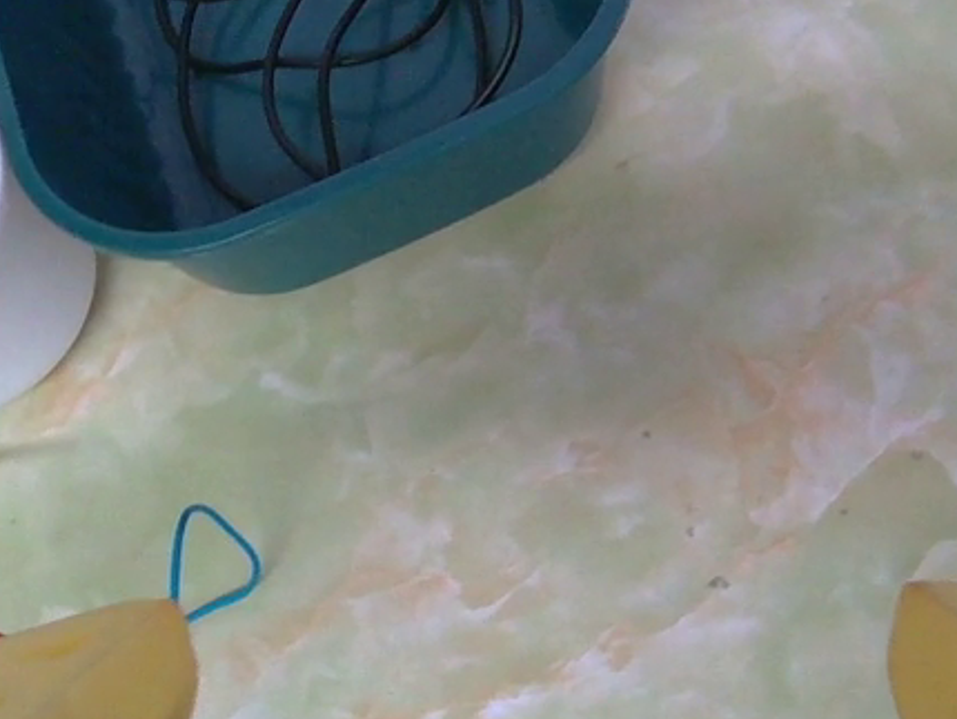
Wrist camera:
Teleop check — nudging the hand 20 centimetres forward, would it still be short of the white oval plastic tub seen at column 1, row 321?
No.
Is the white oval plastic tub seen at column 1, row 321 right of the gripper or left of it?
The answer is left.
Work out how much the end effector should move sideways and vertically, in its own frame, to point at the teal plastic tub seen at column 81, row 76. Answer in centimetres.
To center the teal plastic tub seen at column 81, row 76 on the tool axis, the gripper moves 13.6 centimetres to the left and 2.3 centimetres up.
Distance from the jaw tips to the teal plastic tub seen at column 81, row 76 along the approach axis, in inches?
Close to 7.7 inches.
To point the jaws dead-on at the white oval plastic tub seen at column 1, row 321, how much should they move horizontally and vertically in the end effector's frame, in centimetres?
It's 13.5 centimetres to the left and 2.6 centimetres down.
